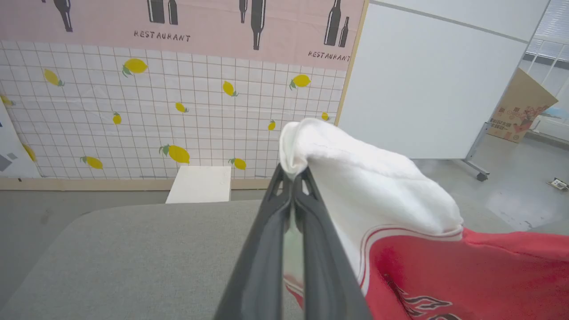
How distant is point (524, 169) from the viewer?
1750 mm

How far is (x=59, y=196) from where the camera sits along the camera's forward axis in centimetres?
91.4

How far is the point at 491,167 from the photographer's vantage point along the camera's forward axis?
1.704 m

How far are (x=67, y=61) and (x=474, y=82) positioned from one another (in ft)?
6.414

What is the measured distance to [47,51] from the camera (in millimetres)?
659

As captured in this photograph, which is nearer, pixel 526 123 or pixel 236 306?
pixel 236 306

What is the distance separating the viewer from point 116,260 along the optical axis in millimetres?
356

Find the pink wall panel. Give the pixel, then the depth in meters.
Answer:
(111, 20), 0.654 meters

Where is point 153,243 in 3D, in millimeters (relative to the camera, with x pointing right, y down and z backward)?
(-241, 171, -391)

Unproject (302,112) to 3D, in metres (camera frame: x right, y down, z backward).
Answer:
(0.082, -0.169, -0.941)

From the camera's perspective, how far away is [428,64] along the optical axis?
3.733 feet

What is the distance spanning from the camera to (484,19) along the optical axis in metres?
1.080

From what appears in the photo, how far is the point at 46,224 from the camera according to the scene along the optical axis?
2.608ft

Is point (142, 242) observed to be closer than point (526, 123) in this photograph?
Yes

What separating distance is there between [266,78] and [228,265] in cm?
67.9

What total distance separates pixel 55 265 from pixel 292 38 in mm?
866

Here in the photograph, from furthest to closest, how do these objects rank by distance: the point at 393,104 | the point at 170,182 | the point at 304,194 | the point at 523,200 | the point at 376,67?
the point at 523,200
the point at 393,104
the point at 376,67
the point at 170,182
the point at 304,194

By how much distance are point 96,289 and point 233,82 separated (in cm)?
70.7
